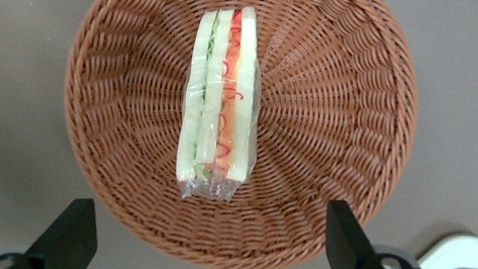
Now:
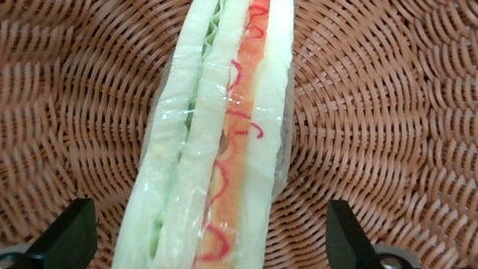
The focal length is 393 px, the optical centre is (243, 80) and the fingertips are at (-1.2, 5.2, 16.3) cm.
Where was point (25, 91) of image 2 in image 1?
[106, 96]
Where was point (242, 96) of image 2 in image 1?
[230, 79]
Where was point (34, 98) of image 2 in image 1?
[111, 100]
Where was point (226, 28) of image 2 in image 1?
[218, 43]
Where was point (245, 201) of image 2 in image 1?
[236, 129]
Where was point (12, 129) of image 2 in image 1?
[102, 120]
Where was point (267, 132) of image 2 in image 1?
[245, 96]
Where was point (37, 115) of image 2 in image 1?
[114, 111]
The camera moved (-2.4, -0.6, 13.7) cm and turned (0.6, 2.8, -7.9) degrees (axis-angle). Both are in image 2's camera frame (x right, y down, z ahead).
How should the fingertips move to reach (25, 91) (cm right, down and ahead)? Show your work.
Match in image 1: (106, 96)
Lens distortion: small
With the camera's turn undone = (106, 96) rotated by (-0.6, -2.8, 7.9) degrees = (83, 80)
Disparity in x = 83 - 25 = 58 px
Pixels from centre = 83 - 243 = -160 px
Depth = (focal length × move right - pixels from centre × move ahead) / disparity = (393 × (-2.4) - (-160) × 13.7) / 58 = (-943.2 - (-2192)) / 58 = 1248.8 / 58 = 21.5 cm
Right of the camera = (x - centre x) × depth / focal length = (25 - 243) × 21.5 / 393 = -11.9 cm
Down from the camera = (y - centre y) × depth / focal length = (91 - 80) × 21.5 / 393 = 0.6 cm
From the fingertips = (right, down, depth) - fingertips = (-11.9, 0.6, 21.5) - (-1.2, 5.2, 16.3) = (-10.7, -4.6, 5.2) cm
If I closed now, would that point be between the fingertips? no
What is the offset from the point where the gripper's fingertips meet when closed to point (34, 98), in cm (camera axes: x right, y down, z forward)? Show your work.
Match in image 1: (111, 100)
Lens distortion: small
With the camera's turn undone = (111, 100) rotated by (-0.6, -2.8, 7.9) degrees = (87, 85)
Disparity in x = 87 - 34 = 53 px
Pixels from centre = 87 - 243 = -156 px
Depth = (focal length × move right - pixels from centre × move ahead) / disparity = (393 × (-2.4) - (-156) × 13.7) / 53 = (-943.2 - (-2137.2)) / 53 = 1194 / 53 = 22.5 cm
Right of the camera = (x - centre x) × depth / focal length = (34 - 243) × 22.5 / 393 = -12.0 cm
Down from the camera = (y - centre y) × depth / focal length = (98 - 80) × 22.5 / 393 = 1.0 cm
From the fingertips = (right, down, depth) - fingertips = (-12.0, 1.0, 22.5) - (-1.2, 5.2, 16.3) = (-10.8, -4.2, 6.2) cm
If I closed now, would that point be between the fingertips? no
